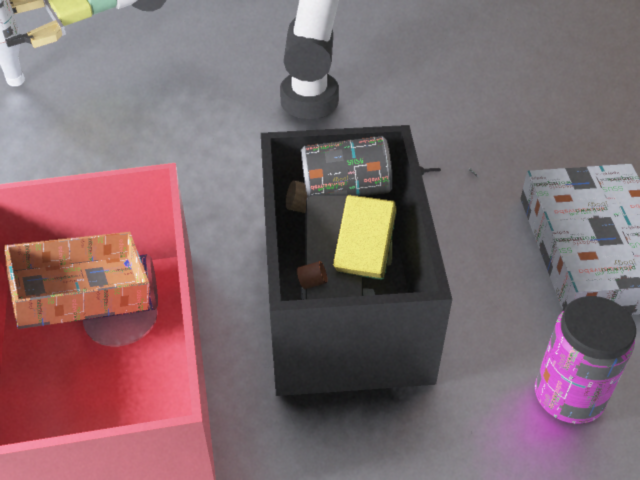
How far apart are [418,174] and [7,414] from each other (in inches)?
22.92

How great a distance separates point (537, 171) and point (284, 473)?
1.893ft

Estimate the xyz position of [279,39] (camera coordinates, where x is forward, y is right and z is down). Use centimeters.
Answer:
(153.3, -7.6, -37.6)

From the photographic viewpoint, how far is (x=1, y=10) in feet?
4.162

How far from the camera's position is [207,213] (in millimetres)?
1222

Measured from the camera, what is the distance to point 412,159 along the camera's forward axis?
1.049 meters

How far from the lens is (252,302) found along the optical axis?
1.107 metres

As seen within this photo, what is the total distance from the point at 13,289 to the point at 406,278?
50.5 cm

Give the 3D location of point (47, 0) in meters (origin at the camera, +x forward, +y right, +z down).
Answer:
(1.356, -0.452, -0.397)

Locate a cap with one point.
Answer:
[312,275]

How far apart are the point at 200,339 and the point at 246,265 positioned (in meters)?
0.138

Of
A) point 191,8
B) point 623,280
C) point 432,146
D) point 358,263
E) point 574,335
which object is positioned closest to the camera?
point 574,335

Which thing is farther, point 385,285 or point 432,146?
point 432,146

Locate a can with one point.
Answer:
[348,167]

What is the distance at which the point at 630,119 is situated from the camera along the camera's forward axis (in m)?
1.373

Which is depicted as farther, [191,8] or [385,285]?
[191,8]

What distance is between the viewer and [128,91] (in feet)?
4.674

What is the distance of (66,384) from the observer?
101.5 centimetres

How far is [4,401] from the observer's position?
0.998 meters
